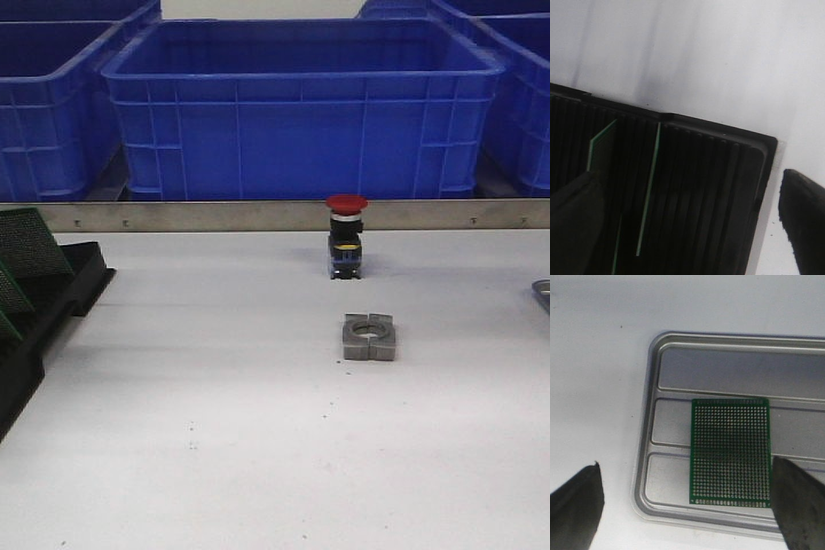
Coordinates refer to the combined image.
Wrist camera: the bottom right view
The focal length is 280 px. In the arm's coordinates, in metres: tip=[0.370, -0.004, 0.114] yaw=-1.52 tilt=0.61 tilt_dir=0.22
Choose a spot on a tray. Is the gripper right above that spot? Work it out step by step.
Tray: at (672, 464)
Where the gripper would land: (703, 479)
Error right in the image ≈ -0.024 m
Error up in the image ≈ 0.012 m
Image right, in the arm's axes = (cos(yaw), sin(yaw)) = (cos(-1.52), sin(-1.52)) = (0.051, -0.999)
Image up, in the arm's axes = (-sin(yaw), cos(yaw)) = (0.999, 0.051)
Move = error right × image right + error up × image up = -0.024 × (0.051, -0.999) + 0.012 × (0.999, 0.051) = (0.011, 0.025) m
Target = tip + move = (0.370, -0.004) + (0.011, 0.025) = (0.381, 0.021) m
Length of the move = √(0.011² + 0.025²) = 0.027 m
Lined up (within 0.02 m)? 0.027 ≥ 0.02, so no
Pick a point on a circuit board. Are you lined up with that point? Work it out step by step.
Circuit board: at (730, 451)
Where the gripper would land: (703, 479)
Error right in the image ≈ 0.021 m
Error up in the image ≈ 0.020 m
Image right, in the arm's axes = (cos(yaw), sin(yaw)) = (cos(-1.52), sin(-1.52)) = (0.051, -0.999)
Image up, in the arm's axes = (-sin(yaw), cos(yaw)) = (0.999, 0.051)
Move = error right × image right + error up × image up = 0.021 × (0.051, -0.999) + 0.020 × (0.999, 0.051) = (0.021, -0.020) m
Target = tip + move = (0.370, -0.004) + (0.021, -0.020) = (0.391, -0.024) m
Length of the move = √(0.021² + (-0.020)²) = 0.029 m
Lined up (within 0.02 m)? 0.029 ≥ 0.02, so no
